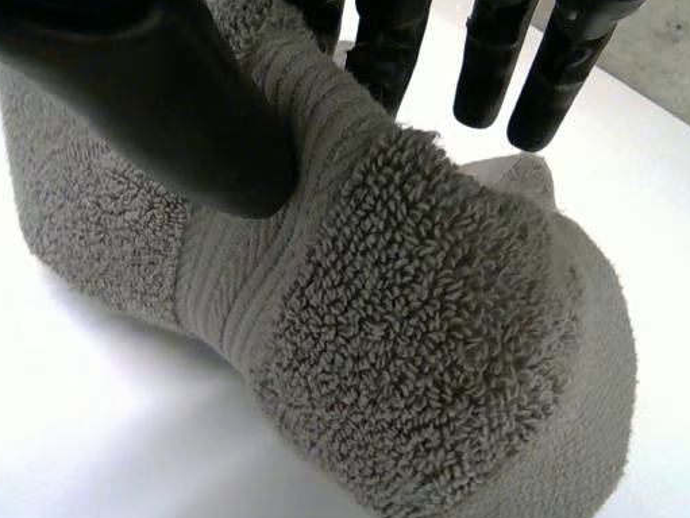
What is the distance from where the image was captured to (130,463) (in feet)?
0.598

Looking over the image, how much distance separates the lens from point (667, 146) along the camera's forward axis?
1.908 feet

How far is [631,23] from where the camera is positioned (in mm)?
643

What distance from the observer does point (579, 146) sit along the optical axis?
0.524 m

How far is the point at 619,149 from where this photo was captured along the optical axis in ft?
1.788

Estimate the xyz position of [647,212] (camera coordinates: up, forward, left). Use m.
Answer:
(0.041, 0.474, -0.264)

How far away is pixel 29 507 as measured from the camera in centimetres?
16.5

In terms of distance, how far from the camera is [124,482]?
0.585 ft

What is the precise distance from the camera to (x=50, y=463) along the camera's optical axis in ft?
0.575

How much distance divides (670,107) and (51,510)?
2.397ft

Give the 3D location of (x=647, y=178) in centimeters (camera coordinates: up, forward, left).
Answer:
(7.7, 51.9, -28.9)

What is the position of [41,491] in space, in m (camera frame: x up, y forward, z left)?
(-0.077, 0.169, 0.100)

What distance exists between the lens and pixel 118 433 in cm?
18.7

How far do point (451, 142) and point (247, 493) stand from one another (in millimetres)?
351

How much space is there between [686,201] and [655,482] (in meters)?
0.349

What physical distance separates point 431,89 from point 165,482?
0.429 meters
